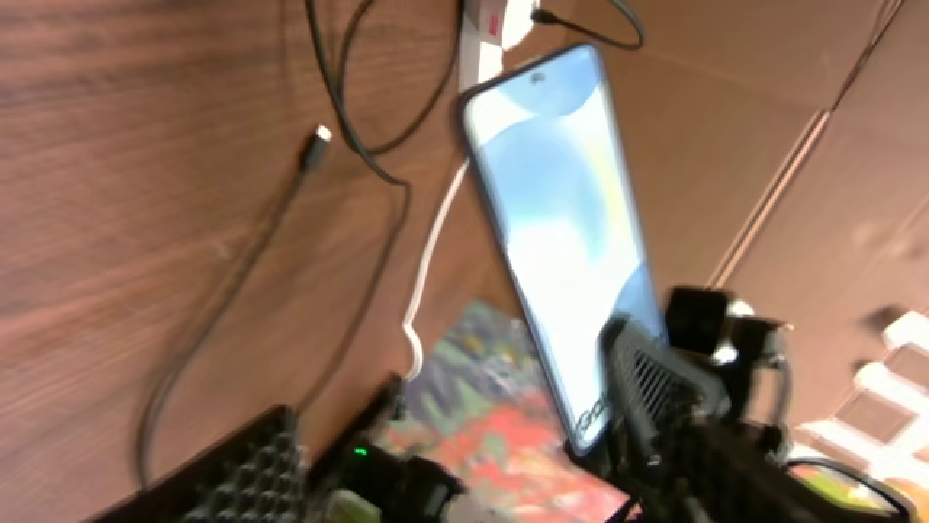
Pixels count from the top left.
* **end effector to the phone @ (537, 122) axial:** 10.0 cm.
* **the phone @ (537, 122) lateral side vs the fingertips:** Right.
* **the phone @ (537, 122) vertical displacement from fingertip boresight, wrist camera:** Up 4.3 cm.
